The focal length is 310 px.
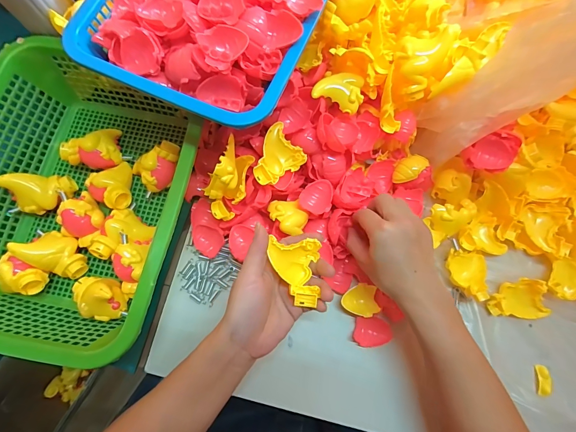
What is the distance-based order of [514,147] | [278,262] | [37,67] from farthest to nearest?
[37,67]
[514,147]
[278,262]

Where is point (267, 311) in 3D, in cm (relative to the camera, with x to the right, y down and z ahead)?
(-1.9, 9.2, 29.7)

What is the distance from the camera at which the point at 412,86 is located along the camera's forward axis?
1.144 ft

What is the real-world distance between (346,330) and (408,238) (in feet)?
0.49

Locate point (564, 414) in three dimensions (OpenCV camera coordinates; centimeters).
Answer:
(31.7, 22.8, 35.2)

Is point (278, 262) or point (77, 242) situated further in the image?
point (77, 242)

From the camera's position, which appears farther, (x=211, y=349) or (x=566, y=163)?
(x=566, y=163)

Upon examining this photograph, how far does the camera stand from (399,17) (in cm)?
36.1

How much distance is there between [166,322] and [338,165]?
0.29 metres

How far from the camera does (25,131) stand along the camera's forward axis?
402 mm

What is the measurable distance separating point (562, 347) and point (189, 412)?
0.45m

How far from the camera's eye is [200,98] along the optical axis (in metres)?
0.31

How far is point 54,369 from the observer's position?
939 mm

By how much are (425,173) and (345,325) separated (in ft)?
0.70

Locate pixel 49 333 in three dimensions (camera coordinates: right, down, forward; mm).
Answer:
(-253, 124, 325)

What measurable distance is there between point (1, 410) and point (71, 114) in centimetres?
87.0

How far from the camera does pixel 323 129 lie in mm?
352

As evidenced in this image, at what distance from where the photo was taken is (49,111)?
42.4 centimetres

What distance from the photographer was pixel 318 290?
12.10 inches

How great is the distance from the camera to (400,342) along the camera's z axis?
1.190ft

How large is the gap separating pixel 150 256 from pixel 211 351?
0.374 feet

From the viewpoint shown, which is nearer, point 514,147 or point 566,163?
point 514,147

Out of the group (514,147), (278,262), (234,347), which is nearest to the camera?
(234,347)
